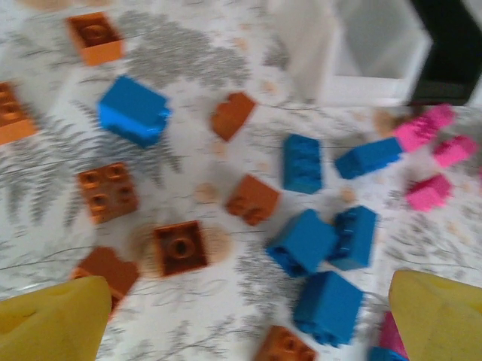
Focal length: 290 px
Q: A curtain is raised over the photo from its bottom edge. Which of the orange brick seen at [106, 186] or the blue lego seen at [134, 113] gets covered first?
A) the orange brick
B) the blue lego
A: A
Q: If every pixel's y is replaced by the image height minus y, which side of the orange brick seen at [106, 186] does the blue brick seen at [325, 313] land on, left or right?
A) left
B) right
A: B
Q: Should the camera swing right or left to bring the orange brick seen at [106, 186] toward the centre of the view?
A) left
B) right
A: A
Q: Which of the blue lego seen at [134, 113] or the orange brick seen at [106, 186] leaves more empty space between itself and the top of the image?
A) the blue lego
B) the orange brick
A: B
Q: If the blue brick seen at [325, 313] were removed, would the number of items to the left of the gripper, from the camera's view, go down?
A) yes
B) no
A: B
